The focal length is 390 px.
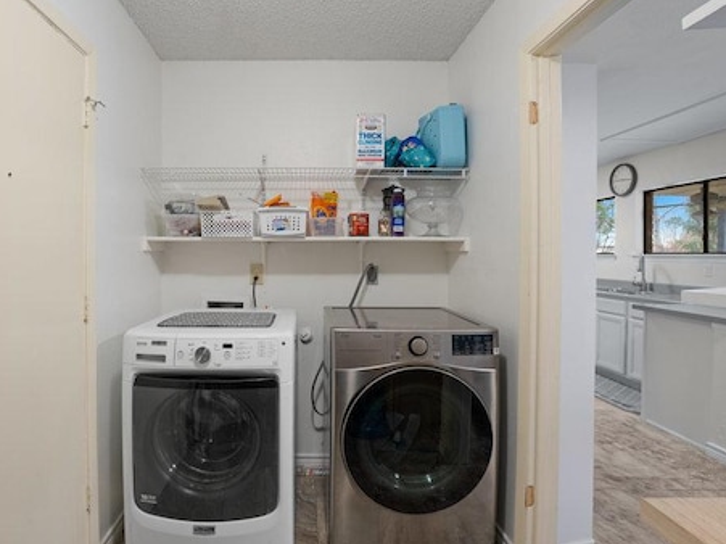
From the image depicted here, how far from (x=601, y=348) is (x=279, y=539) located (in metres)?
3.92

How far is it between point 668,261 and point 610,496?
289 cm

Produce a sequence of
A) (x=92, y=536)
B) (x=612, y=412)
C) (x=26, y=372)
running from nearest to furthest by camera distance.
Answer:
1. (x=26, y=372)
2. (x=92, y=536)
3. (x=612, y=412)

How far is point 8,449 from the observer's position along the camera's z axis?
978mm

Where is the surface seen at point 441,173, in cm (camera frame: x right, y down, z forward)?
(39, -53, 210)

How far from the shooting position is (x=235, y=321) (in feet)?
5.50

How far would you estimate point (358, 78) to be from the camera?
2.26m

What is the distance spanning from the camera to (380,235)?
2124 mm

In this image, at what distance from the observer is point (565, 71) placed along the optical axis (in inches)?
70.5

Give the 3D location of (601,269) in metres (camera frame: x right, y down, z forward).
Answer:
(2.76, -0.06, 5.16)

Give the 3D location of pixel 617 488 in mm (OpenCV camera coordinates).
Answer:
(1364, 1188, 2466)

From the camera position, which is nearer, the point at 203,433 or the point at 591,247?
the point at 203,433

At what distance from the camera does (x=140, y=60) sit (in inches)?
69.9

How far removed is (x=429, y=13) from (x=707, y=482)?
3.00 metres

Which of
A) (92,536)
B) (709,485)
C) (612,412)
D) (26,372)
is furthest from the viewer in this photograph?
(612,412)

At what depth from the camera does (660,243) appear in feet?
14.8

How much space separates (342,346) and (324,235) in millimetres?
699

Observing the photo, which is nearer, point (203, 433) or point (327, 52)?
point (203, 433)

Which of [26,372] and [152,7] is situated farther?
[152,7]

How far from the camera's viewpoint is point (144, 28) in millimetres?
1747

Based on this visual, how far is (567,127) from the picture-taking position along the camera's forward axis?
1.75m

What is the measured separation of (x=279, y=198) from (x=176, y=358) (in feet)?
3.05

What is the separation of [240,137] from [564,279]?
1784 mm
